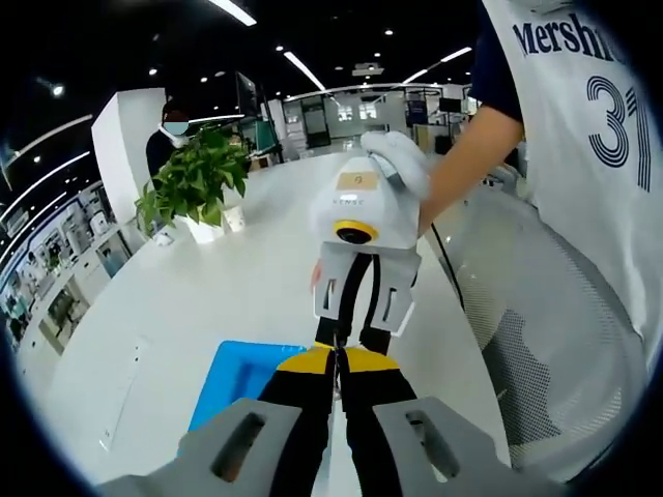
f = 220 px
1. Quick one: point (152, 228) nearer the lens than point (492, 401)? Answer yes or no.
no
2. Point (185, 390) or point (287, 259), farther from camera? Answer in a sentence.
Point (287, 259) is deeper.
3. I'm trying to figure out if point (236, 390) or point (495, 390) is closer to the camera. Which? Answer in a sentence.
Point (495, 390) is the nearer one.
4. Distance of point (234, 119) from the lens? Tell me briefly.
Depth: 454.0 centimeters.
5. How far are point (287, 259) and point (185, 390) from each other? Answer in a sentence.
They're about 33.6 centimeters apart.
6. How far is point (234, 119) from point (495, 390)? Tell me briefly.
Close to 632.9 centimeters.
